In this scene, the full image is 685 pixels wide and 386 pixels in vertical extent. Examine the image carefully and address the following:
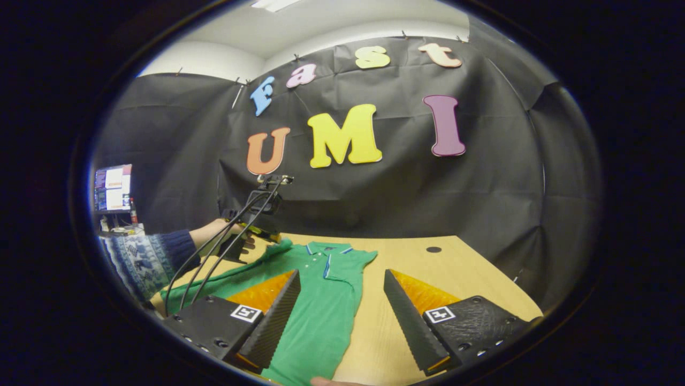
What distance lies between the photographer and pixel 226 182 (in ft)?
3.13

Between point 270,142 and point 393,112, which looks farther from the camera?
point 270,142

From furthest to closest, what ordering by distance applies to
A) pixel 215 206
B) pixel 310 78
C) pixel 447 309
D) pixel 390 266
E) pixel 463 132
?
pixel 215 206 > pixel 310 78 > pixel 463 132 > pixel 390 266 > pixel 447 309

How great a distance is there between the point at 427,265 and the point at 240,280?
534mm

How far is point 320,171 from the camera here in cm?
78.6

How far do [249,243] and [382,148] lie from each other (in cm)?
61.9

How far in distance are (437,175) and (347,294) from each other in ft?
1.90

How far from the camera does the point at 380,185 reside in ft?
2.28

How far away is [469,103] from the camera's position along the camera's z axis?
48.5cm

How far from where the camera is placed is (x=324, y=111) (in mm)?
769

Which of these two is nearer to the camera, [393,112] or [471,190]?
[471,190]

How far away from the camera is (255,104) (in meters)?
0.95

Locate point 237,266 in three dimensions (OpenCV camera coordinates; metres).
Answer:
(-0.345, 0.247, 0.434)

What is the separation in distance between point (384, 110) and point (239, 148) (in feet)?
2.97

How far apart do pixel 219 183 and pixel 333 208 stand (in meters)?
0.83

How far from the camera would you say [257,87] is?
96.1cm

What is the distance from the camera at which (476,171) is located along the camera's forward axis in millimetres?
533

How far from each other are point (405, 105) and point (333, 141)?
38.5 centimetres

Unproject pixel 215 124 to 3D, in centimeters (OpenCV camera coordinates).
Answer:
(-96.2, -63.1, 88.7)

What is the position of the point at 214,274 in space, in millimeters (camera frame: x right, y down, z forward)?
(-395, 260, 354)

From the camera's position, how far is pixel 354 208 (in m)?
0.75

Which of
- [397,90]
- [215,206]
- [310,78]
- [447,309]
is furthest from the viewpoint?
[215,206]

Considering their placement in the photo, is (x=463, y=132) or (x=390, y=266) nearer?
(x=390, y=266)
